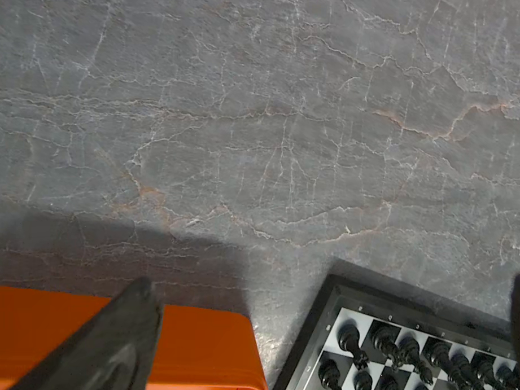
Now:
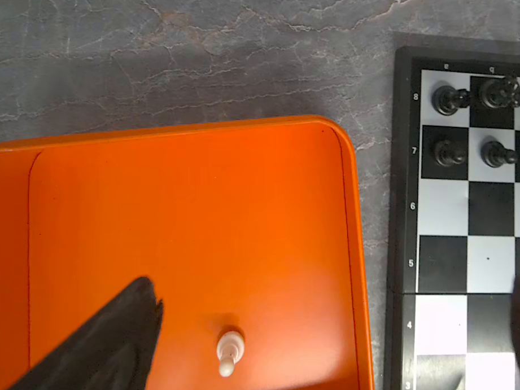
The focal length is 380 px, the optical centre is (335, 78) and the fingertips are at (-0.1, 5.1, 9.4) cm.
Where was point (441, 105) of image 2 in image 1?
[343, 339]
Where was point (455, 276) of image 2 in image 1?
out of view
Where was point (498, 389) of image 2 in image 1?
out of view
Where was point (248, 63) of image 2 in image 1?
[204, 254]
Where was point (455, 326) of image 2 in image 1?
out of view
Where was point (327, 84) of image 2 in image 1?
[263, 287]
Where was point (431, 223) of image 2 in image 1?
out of view
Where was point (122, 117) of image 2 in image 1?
[63, 276]
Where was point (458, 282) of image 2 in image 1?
out of view
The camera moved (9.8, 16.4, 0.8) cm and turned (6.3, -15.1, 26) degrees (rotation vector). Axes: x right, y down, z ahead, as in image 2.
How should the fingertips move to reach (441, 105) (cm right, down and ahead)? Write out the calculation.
Same point in image 1: (343, 339)
Lens distortion: small
With the camera's turn undone = (343, 339) rotated by (-6.3, 15.1, -26) degrees = (597, 371)
Parallax in y = 371 − 105 = 266 px
Pixels from centre = 371 − 78 = 293 px
Depth = (focal length × move down − pixels from centre × move ahead) ÷ parallax = (380 × 16.4 − 293 × 0.8) ÷ 266 = (6232 − 234.4) ÷ 266 = 5997.6 ÷ 266 = 22.5 cm
Right of the camera = (x − centre x) × depth ÷ focal length = (441 − 335) × 22.5 ÷ 380 = 6.3 cm
Down from the camera = (y − centre y) × depth ÷ focal length = (105 − 78) × 22.5 ÷ 380 = 1.6 cm
From the fingertips = (right, down, depth) − fingertips = (6.3, 1.6, 22.5) − (-0.1, 5.1, 9.4) = (6.4, -3.5, 13.1) cm
Is that point where the fingertips would close? no
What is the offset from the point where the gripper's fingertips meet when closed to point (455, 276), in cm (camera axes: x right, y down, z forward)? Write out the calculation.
Same point in image 1: out of view, so can't triangulate
Depth ≈ 23.4 cm
Right of the camera ≈ 7.4 cm
Down from the camera ≈ 11.4 cm
From the fingertips = (right, down, depth) − fingertips = (7.4, 11.4, 23.4) − (-0.1, 5.1, 9.4) = (7.5, 6.3, 14.0) cm
Is that point where the fingertips would close? no
